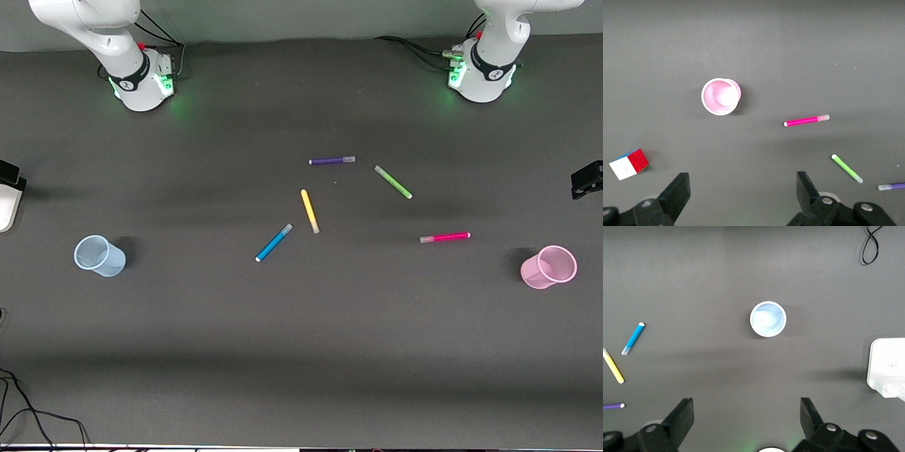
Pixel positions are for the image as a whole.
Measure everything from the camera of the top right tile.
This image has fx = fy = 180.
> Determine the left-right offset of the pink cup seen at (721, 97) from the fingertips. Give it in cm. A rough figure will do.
Estimate: 9 cm left.
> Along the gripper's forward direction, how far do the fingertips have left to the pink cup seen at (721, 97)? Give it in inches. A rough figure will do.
About 15 in.
